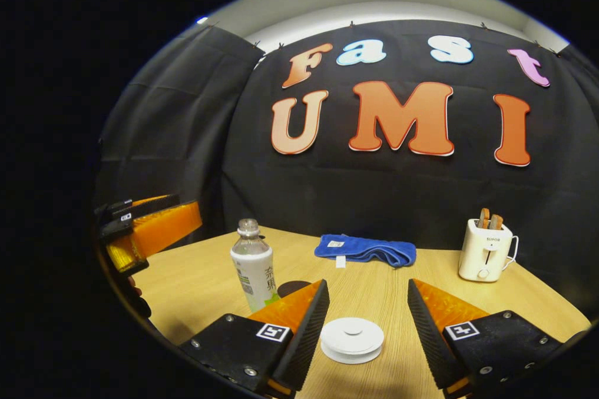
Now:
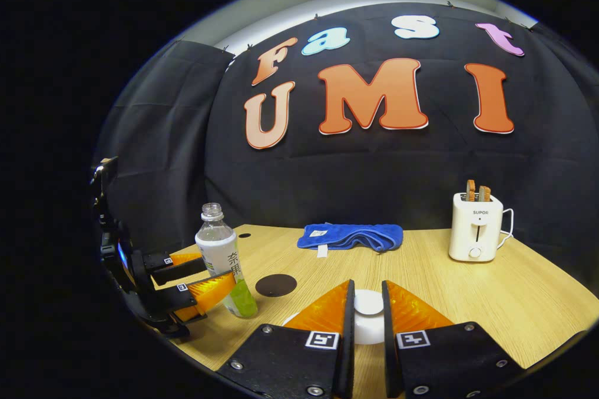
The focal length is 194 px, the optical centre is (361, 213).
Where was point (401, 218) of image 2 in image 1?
[414, 236]
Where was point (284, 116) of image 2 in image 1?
[314, 125]
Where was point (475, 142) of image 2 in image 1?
[492, 172]
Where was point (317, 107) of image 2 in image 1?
[348, 121]
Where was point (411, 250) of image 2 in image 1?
[424, 268]
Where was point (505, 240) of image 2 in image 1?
[509, 264]
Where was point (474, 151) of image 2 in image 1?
[491, 180]
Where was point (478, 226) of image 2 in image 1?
[489, 251]
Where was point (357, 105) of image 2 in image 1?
[389, 125]
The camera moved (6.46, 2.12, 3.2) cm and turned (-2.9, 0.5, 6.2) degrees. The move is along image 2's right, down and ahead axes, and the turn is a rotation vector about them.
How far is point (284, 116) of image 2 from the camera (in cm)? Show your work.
In image 1: (314, 125)
Lens distortion: too large to triangulate
Estimated depth ≈ 61.8 cm
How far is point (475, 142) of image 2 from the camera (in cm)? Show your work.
In image 1: (492, 172)
Lens distortion: too large to triangulate
Estimated depth ≈ 51.6 cm
